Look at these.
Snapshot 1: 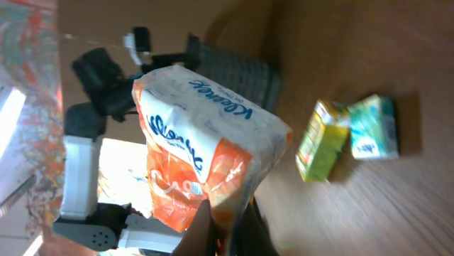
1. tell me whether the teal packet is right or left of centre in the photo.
right
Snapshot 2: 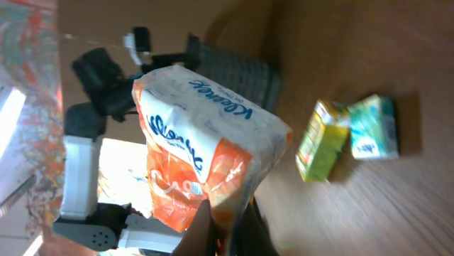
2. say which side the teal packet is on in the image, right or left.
right
